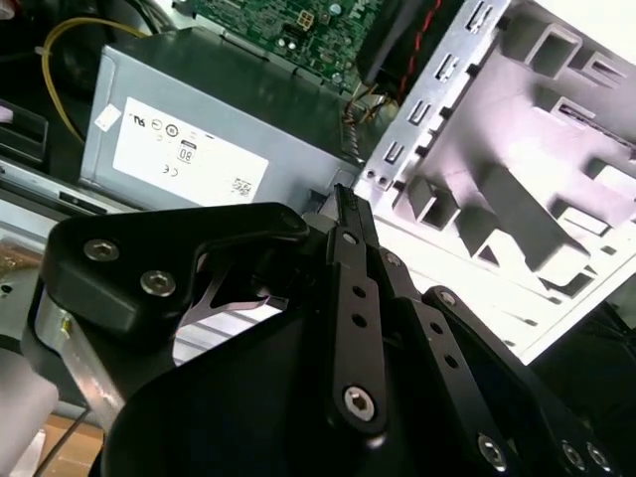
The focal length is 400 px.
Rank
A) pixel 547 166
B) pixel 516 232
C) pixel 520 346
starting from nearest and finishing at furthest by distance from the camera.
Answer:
1. pixel 516 232
2. pixel 547 166
3. pixel 520 346

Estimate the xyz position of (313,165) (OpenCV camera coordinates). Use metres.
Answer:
(-0.002, -0.038, 0.213)

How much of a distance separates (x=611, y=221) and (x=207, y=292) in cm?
43.5

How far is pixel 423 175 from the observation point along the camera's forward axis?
0.374 meters

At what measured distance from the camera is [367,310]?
0.090 m

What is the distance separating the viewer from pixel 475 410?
7.4 cm

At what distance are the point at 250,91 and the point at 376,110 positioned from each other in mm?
82

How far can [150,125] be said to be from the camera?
0.205 metres

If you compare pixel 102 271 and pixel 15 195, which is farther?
pixel 15 195

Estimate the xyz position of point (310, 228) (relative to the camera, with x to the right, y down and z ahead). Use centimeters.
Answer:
(-0.2, -0.2, 13.2)

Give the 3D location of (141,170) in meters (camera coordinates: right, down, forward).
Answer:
(-0.098, -0.036, 0.219)

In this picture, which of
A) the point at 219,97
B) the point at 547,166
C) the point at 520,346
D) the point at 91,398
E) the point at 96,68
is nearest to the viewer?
the point at 91,398

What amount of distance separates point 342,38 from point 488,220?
0.209 meters

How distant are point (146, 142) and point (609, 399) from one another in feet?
7.393

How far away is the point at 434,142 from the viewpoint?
0.358 metres

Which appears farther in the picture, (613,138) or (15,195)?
(613,138)

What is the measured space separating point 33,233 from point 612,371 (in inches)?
81.29

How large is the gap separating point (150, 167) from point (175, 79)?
0.169 feet

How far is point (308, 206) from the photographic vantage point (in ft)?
0.719

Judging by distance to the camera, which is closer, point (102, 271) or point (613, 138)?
point (102, 271)

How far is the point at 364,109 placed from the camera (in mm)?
277

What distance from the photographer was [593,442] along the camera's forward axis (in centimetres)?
8.6

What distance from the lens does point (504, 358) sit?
10.1 centimetres
